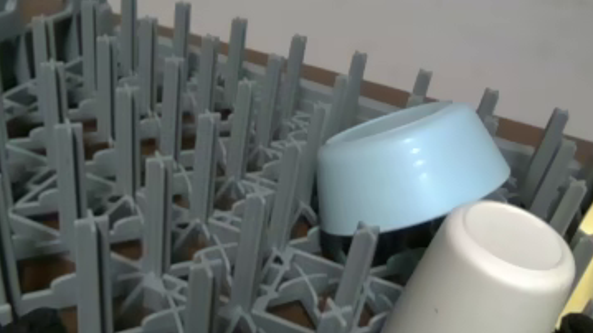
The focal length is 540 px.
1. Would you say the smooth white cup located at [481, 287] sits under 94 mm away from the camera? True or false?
False
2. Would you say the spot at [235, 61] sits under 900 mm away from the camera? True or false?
True
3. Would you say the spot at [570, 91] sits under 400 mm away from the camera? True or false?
False
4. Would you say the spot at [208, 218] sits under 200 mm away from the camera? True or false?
False
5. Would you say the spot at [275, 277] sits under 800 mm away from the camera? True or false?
True
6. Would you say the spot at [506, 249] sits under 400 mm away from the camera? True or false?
True
